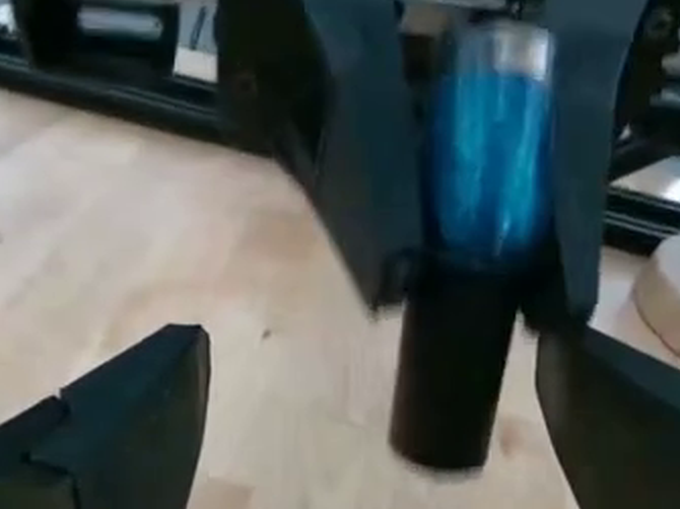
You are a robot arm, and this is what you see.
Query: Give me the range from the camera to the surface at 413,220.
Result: 8.9 centimetres
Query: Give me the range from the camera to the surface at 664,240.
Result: 50.5 centimetres
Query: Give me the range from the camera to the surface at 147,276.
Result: 36.2 centimetres
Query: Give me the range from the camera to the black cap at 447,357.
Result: 9.5 centimetres
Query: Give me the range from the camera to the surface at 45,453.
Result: 6.2 centimetres
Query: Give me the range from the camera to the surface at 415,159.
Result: 9.3 centimetres
